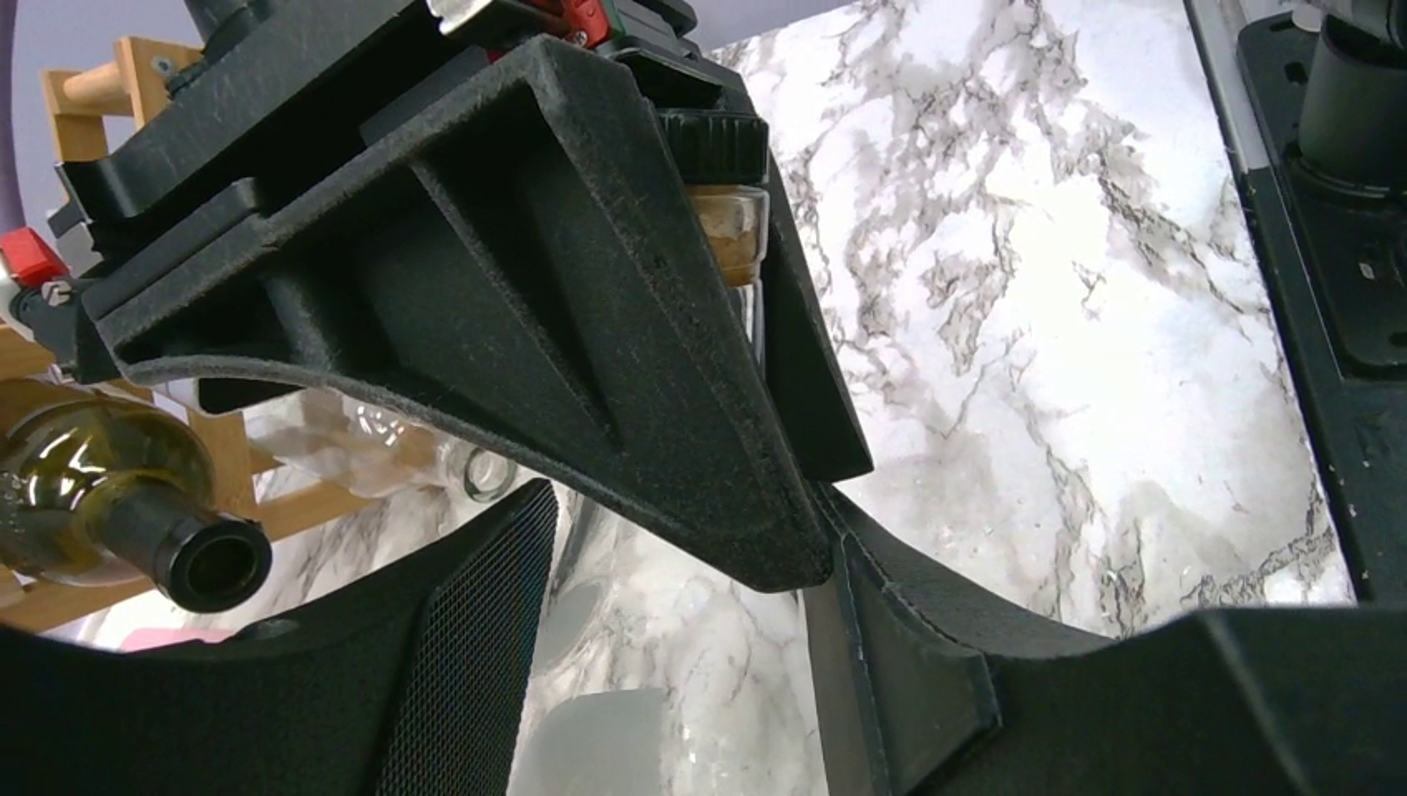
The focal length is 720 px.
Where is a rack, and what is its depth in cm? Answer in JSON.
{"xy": [148, 58], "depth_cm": 28.4}
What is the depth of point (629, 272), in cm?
9.7
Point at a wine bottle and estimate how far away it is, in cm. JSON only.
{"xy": [110, 521], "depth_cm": 24.0}
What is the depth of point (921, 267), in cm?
35.6
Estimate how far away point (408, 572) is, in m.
0.093
